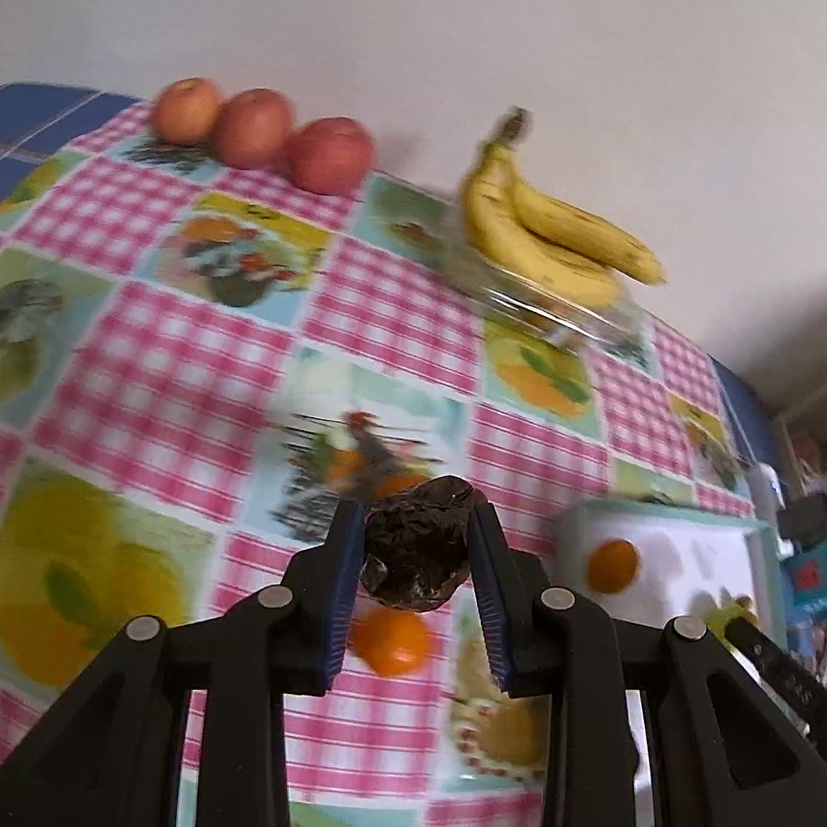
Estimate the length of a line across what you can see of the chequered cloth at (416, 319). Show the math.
Real span ≈ 12.8 cm
Endpoints: (320, 284), (480, 343)
Apparent span = sqrt((480 - 320)^2 + (343 - 284)^2) = 171 px
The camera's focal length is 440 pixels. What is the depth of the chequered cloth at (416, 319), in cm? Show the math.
Distance from the camera = focal length * real span / apparent span = 440 * 12.8 / 171 = 32.9 cm
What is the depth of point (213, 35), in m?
0.316
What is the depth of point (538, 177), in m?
0.412
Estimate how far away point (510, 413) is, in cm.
30.8
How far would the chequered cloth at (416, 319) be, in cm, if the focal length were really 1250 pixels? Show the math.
Distance from the camera = focal length * real span / apparent span = 1250 * 12.8 / 171 = 93.6 cm
